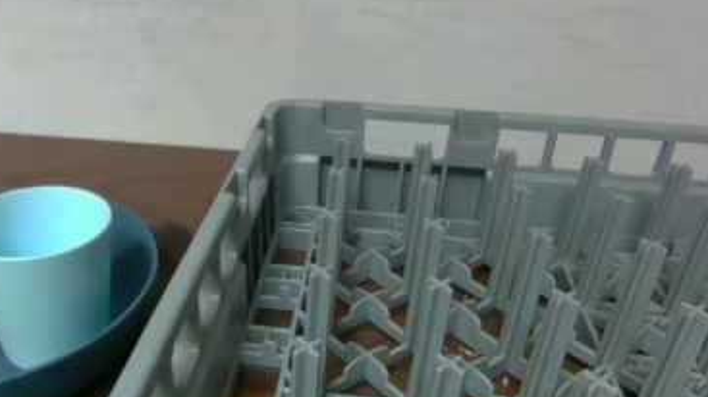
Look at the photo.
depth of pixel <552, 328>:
0.285 m.
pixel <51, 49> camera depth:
0.588 m.
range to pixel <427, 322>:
0.284 m.
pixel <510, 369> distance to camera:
0.353 m.
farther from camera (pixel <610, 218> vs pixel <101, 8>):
Pixel <101, 8>.
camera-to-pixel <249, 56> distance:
0.586 m.
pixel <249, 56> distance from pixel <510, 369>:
0.373 m.
